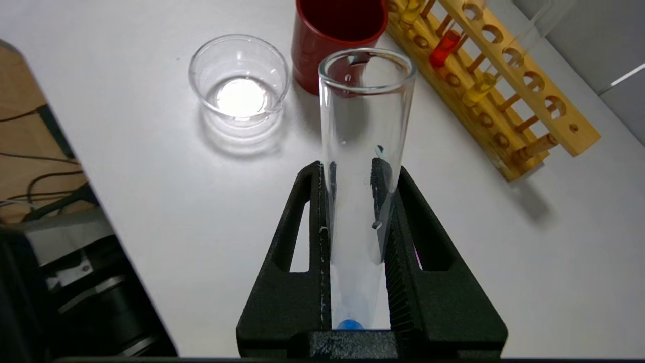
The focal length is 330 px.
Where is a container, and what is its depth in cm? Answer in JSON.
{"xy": [199, 96], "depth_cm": 28.6}
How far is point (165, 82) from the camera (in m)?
0.321
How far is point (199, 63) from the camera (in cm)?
30.4
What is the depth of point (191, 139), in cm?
30.8
